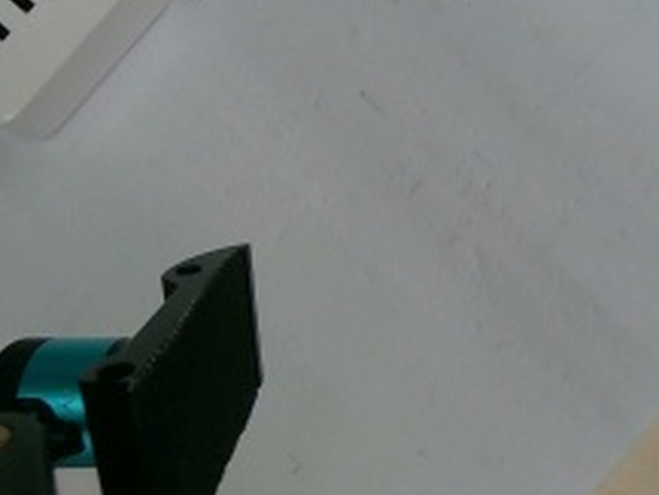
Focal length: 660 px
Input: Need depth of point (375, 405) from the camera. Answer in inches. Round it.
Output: ~11in
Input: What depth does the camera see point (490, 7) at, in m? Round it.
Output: ~0.28m
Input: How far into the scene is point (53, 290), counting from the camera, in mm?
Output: ~296mm
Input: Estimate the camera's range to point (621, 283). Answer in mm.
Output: ~270mm
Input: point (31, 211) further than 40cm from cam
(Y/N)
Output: N
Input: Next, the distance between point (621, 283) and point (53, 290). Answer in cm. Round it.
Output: ~24cm
